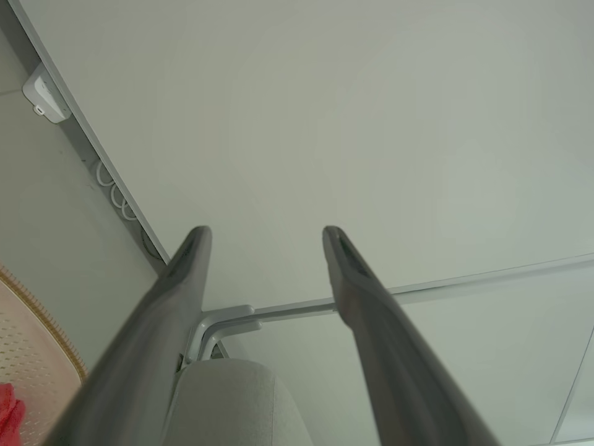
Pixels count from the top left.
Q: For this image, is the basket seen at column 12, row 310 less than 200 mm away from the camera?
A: No.
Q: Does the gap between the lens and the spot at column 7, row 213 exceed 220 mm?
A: Yes.
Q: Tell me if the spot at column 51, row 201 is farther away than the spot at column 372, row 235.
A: No.
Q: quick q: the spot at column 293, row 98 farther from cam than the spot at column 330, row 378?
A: No.
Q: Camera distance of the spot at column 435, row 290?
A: In this image, the depth of the spot at column 435, row 290 is roughly 879 mm.
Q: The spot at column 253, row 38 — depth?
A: Measured from the camera, the spot at column 253, row 38 is 516 mm away.
